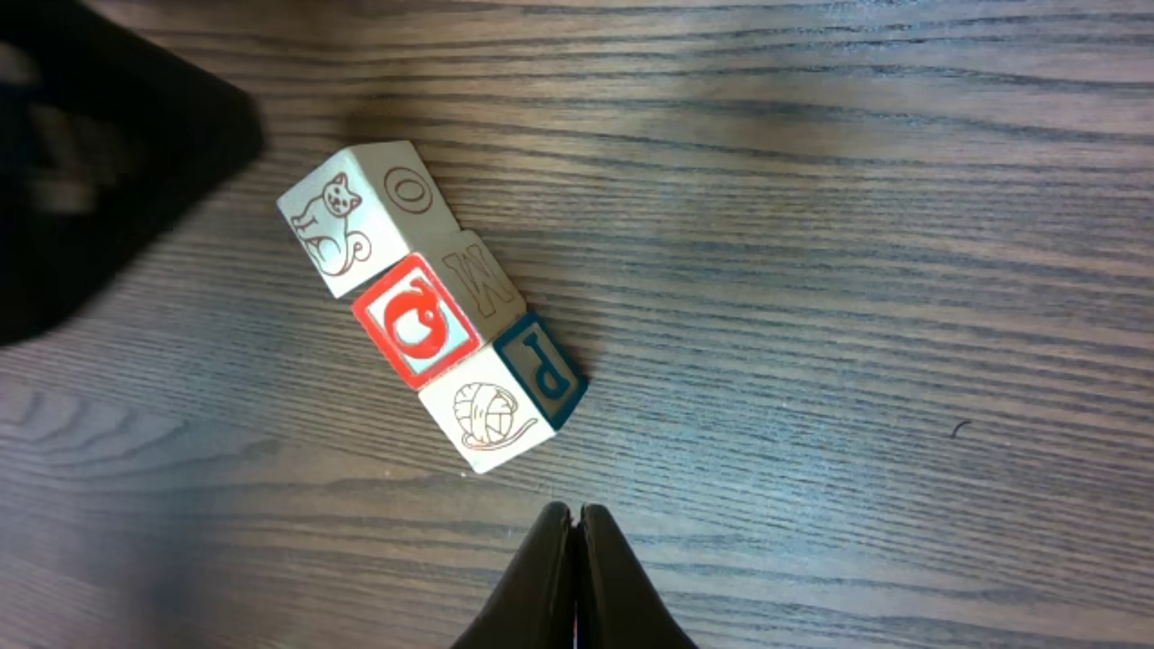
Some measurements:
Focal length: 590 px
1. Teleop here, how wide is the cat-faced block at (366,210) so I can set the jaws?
about 3.9 cm
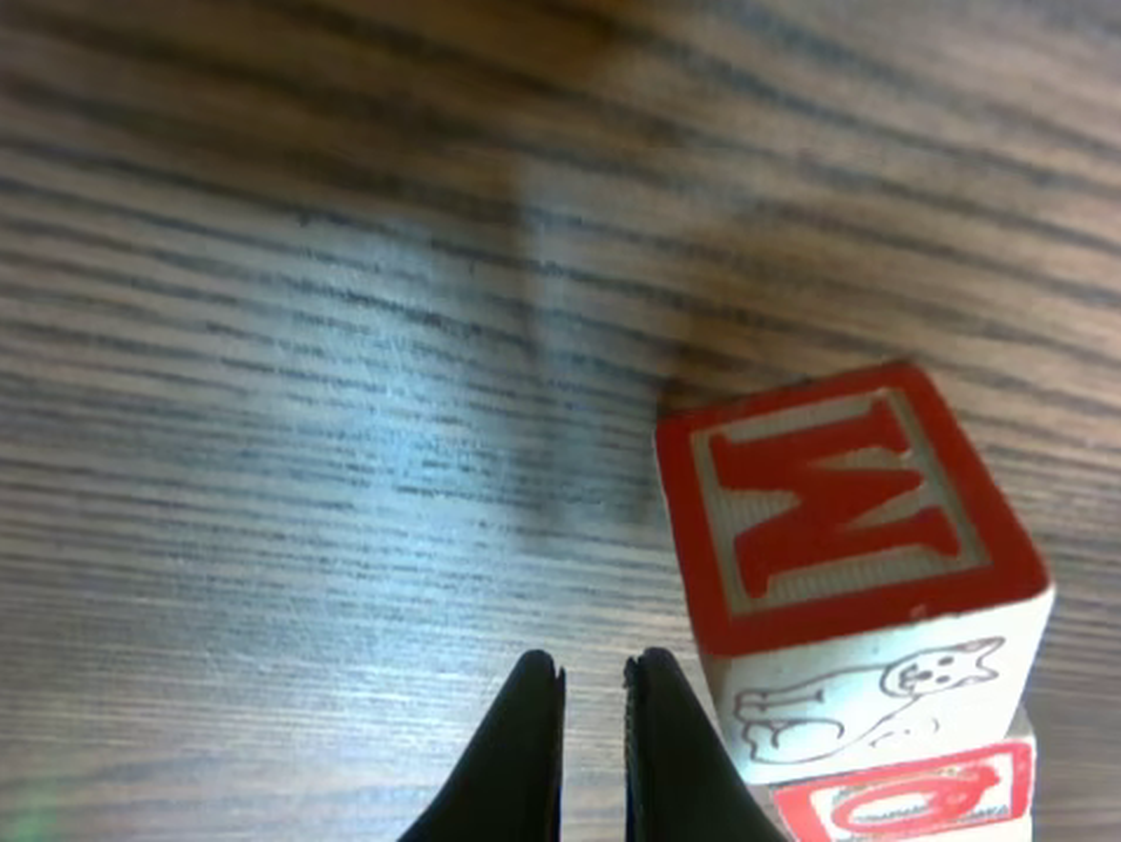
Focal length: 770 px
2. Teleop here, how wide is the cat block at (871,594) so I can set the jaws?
about 3.0 cm
